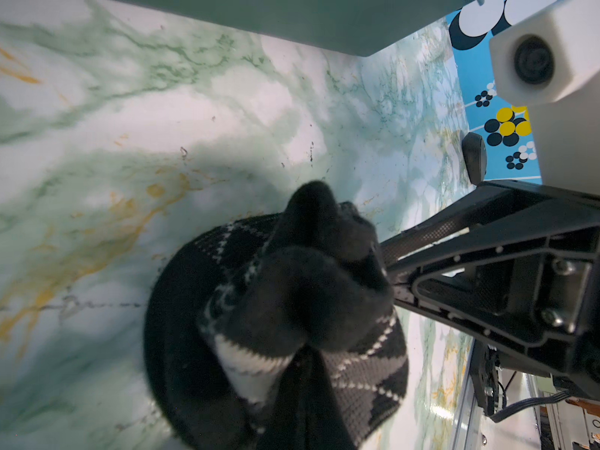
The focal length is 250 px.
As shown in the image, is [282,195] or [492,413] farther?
[492,413]

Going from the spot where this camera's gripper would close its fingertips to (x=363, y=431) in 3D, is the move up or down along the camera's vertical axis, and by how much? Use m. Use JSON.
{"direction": "down", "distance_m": 0.022}

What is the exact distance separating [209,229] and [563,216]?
0.137 meters

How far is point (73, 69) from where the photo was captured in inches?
2.87

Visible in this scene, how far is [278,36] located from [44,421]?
0.164 metres

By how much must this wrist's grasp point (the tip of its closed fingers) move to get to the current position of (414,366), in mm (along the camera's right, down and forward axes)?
(94, 63, 116)

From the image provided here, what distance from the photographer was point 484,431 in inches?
12.88

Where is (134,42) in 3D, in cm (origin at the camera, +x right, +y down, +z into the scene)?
(-5.8, -6.0, 8.5)

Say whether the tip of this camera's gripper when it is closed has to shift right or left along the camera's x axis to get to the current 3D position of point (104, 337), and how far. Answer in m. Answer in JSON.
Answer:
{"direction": "left", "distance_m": 0.056}

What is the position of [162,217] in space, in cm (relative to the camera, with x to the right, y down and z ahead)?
(-4.7, -0.3, 8.7)

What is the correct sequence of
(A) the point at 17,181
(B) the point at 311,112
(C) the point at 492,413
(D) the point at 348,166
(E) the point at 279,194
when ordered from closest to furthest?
(A) the point at 17,181, (E) the point at 279,194, (B) the point at 311,112, (D) the point at 348,166, (C) the point at 492,413

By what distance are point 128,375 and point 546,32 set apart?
17.5cm

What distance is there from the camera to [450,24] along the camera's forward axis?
52.1 centimetres

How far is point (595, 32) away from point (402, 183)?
0.158 m

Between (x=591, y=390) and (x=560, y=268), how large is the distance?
46 millimetres

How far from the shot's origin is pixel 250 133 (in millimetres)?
117

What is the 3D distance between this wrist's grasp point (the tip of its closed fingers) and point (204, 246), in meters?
0.051

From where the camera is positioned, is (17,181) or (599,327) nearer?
(17,181)

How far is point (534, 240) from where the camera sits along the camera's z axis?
0.326 ft

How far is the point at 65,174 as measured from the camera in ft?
0.232

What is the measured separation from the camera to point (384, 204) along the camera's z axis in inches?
8.10

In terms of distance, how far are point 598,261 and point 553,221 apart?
0.020 meters

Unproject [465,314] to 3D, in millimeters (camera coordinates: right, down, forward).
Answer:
(73, 37, 113)

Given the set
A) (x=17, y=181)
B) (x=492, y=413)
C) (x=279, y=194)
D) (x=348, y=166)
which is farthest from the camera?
(x=492, y=413)

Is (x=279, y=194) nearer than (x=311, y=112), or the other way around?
(x=279, y=194)

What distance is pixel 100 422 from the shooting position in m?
0.073

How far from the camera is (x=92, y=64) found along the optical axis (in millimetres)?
76
